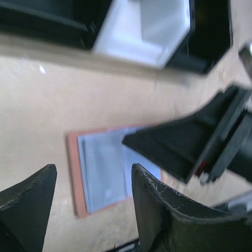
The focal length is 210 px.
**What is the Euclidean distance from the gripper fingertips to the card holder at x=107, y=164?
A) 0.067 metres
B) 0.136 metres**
B)

